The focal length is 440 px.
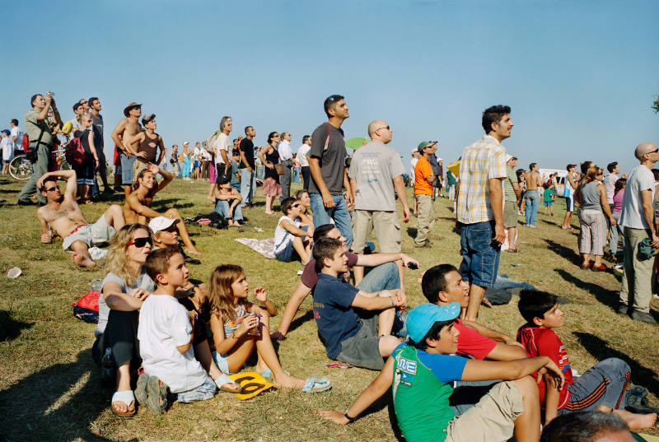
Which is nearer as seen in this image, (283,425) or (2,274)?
(283,425)

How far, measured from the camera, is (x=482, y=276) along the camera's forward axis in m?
5.05

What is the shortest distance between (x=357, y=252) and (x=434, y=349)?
11.1ft

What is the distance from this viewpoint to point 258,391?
3736mm

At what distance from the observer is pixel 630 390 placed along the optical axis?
12.7 feet

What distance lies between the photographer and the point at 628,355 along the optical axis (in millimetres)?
5086

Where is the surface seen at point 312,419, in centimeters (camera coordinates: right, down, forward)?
(-13, 157, 347)

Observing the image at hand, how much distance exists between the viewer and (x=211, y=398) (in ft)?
12.2

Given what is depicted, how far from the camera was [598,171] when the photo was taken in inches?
380

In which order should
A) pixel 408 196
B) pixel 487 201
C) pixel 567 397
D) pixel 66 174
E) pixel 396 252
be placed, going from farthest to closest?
pixel 408 196 > pixel 66 174 > pixel 396 252 > pixel 487 201 > pixel 567 397

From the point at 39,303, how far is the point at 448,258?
7694mm

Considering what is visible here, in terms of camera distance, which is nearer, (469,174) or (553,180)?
(469,174)

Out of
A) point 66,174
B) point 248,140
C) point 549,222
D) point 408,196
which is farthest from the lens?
point 408,196

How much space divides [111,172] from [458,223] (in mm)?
20266

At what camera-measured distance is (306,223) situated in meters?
8.20

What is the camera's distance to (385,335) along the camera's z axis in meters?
4.53

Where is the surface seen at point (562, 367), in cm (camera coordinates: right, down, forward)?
(183, 115, 345)

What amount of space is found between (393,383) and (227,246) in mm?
6193

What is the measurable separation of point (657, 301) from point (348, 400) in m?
6.58

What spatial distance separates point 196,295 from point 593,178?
908cm

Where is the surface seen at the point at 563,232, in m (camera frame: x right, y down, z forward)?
(8.31, 0.41, 15.62)

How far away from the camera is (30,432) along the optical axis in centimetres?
311
